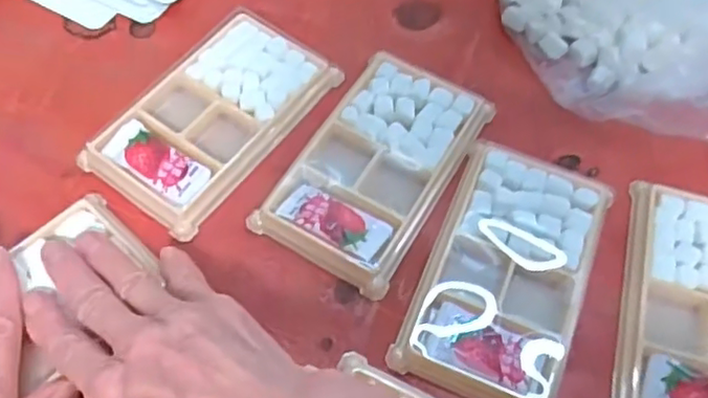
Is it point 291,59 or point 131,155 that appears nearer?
point 131,155

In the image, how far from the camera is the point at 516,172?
0.36 meters

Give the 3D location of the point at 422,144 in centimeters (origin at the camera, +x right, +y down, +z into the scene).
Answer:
(3.8, -3.0, 36.8)

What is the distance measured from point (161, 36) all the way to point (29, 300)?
0.18 metres

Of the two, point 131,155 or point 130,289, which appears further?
point 131,155

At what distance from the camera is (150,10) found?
0.42m

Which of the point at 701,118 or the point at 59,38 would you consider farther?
the point at 59,38

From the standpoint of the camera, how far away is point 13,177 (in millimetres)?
362

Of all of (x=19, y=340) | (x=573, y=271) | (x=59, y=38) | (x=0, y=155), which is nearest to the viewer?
(x=19, y=340)

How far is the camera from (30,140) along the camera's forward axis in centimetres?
37.2

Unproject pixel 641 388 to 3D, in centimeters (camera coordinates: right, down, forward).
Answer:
(13.2, 8.7, 30.8)

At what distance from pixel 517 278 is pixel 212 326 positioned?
15.4cm

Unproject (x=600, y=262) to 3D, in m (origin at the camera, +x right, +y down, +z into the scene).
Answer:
(0.132, 0.034, 0.358)

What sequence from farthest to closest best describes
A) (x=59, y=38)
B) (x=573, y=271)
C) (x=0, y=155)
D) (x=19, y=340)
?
(x=59, y=38)
(x=0, y=155)
(x=573, y=271)
(x=19, y=340)

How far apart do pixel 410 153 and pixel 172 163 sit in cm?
12.8

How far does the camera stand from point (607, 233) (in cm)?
36.5

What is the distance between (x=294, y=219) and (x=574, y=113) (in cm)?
17.4

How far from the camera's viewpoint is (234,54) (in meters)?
0.39

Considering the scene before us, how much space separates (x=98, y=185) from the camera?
35.7 centimetres

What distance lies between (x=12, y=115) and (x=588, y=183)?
0.32 meters

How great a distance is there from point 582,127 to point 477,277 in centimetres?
11.8

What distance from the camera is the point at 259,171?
1.203ft

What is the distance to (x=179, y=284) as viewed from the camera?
306 mm
